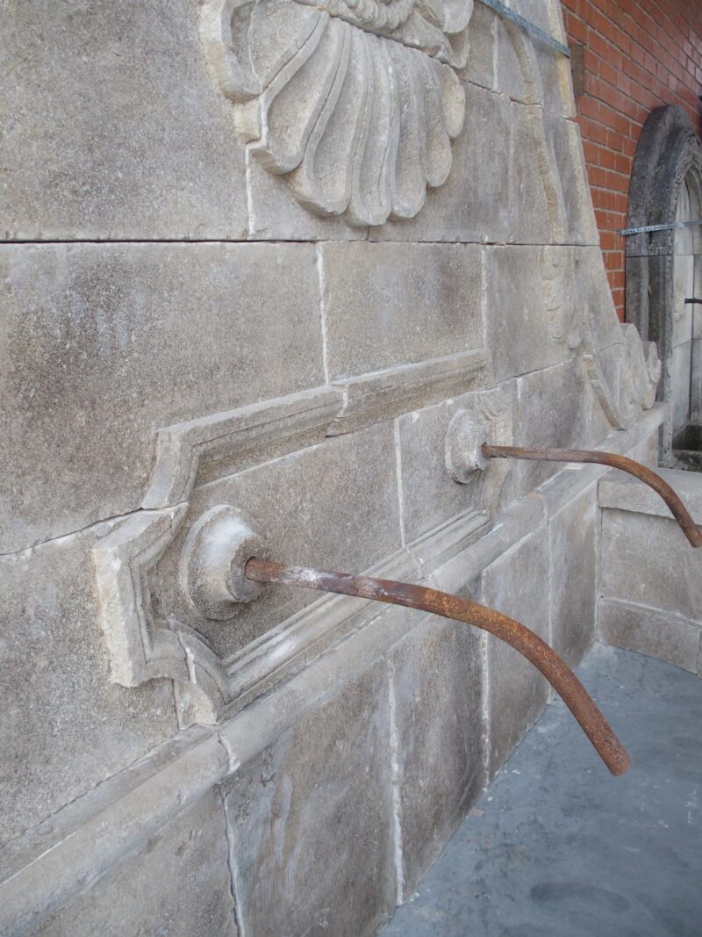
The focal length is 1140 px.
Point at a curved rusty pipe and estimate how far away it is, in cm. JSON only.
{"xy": [470, 617], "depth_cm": 116.7}
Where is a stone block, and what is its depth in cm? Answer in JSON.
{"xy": [436, 737], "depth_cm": 174.6}
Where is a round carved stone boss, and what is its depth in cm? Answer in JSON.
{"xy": [221, 561], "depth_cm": 125.1}
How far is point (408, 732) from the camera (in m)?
1.661
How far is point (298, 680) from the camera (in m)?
1.388
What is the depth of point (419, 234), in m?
1.630
